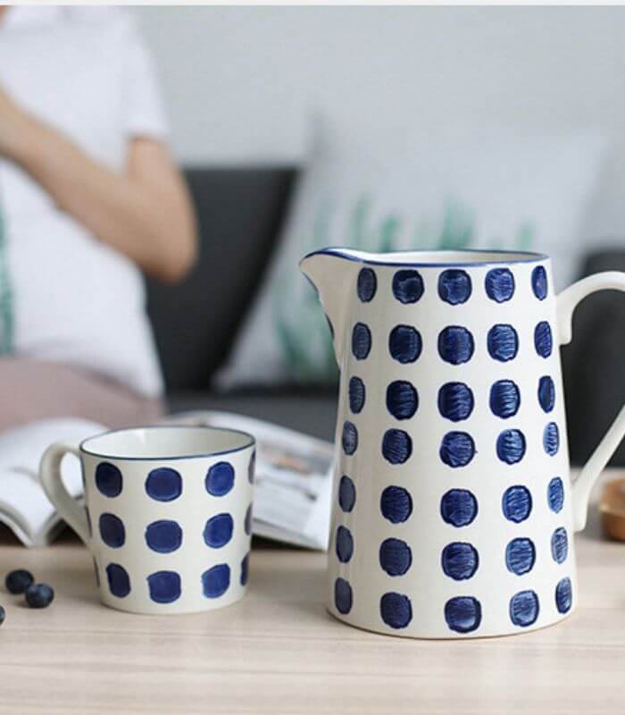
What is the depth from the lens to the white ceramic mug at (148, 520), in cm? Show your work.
Edges: (39, 481), (253, 481)
Actual size across the line of sight ≈ 10.9 cm
Size in the image = 253 - 39 = 214 px
Focal length ≈ 2270 px
Distance from the camera = focal length × actual size / size in the image = 2270 × 10.9 / 214 = 115.6 cm
